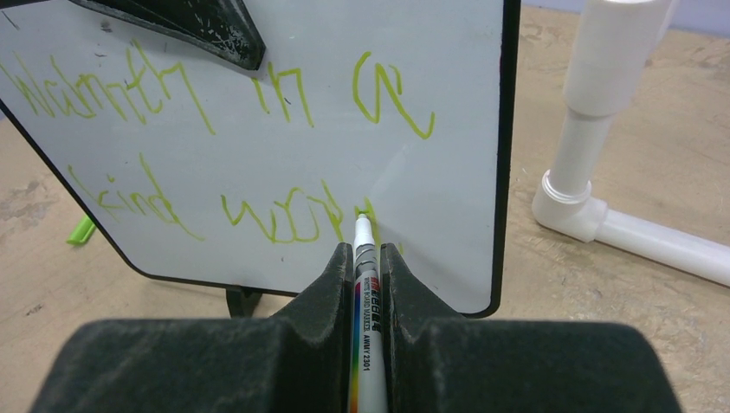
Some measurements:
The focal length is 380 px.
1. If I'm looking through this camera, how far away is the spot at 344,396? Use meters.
0.087 meters
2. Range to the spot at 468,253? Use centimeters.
20.5 centimeters
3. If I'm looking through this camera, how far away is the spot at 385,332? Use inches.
4.0 inches
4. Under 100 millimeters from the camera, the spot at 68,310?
no
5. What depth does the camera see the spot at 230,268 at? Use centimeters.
27.7 centimeters
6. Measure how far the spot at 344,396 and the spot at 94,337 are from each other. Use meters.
0.066 meters
